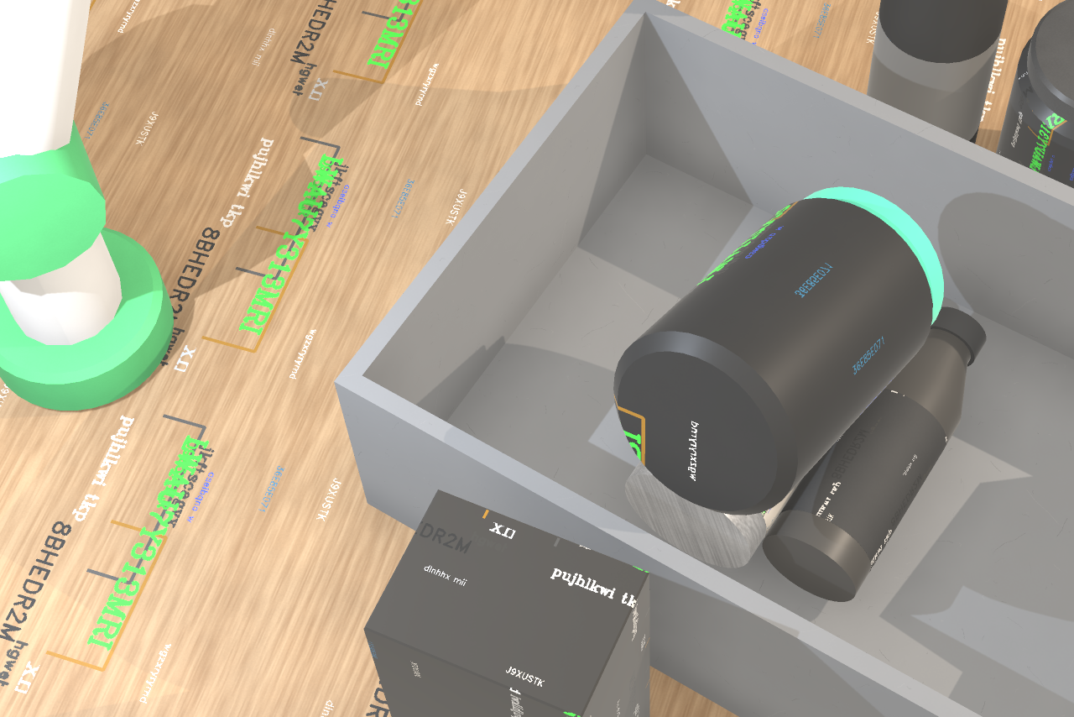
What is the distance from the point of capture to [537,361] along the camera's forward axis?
3.322 feet

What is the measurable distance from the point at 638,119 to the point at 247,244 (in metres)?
0.219

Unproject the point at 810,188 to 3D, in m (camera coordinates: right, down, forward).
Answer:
(0.140, -0.087, 1.012)

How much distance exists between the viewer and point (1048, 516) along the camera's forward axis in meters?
0.954

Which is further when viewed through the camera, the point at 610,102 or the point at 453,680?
the point at 610,102

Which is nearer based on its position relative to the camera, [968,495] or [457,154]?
[968,495]

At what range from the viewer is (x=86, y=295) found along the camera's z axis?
38.20 inches

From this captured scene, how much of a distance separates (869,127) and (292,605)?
35.9 centimetres

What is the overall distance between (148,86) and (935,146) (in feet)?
1.486

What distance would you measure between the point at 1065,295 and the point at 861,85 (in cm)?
19.8

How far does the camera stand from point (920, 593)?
36.89 inches

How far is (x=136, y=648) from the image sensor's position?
946 millimetres

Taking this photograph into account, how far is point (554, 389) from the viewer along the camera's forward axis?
3.293 feet

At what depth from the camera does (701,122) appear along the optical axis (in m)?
1.022

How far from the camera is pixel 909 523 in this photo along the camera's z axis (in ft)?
3.135

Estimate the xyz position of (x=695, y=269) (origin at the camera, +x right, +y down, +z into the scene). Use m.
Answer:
(0.083, -0.046, 1.036)

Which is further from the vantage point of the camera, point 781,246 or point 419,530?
point 781,246
